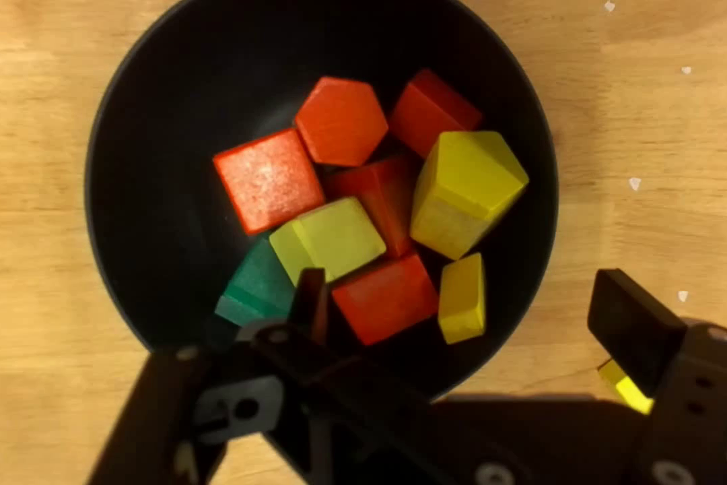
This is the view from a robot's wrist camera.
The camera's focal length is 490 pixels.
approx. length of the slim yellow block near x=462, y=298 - 34 mm
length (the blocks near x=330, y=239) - 41 mm
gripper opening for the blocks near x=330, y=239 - 29 mm
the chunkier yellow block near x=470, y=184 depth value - 185 mm
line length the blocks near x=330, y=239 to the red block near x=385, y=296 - 36 mm
